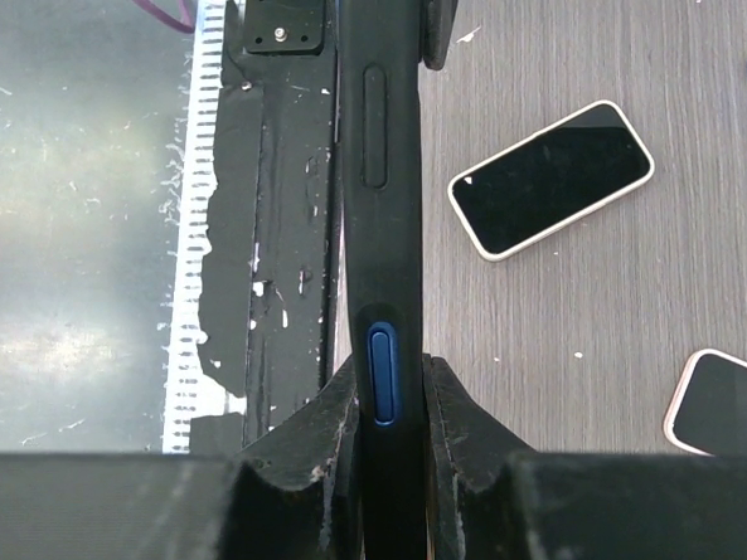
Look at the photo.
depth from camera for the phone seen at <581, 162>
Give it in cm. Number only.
42.5
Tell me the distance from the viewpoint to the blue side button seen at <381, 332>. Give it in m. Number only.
0.093
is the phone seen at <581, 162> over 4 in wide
no
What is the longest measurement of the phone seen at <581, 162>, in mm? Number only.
154
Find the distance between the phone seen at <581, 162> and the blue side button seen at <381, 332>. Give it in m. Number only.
0.379
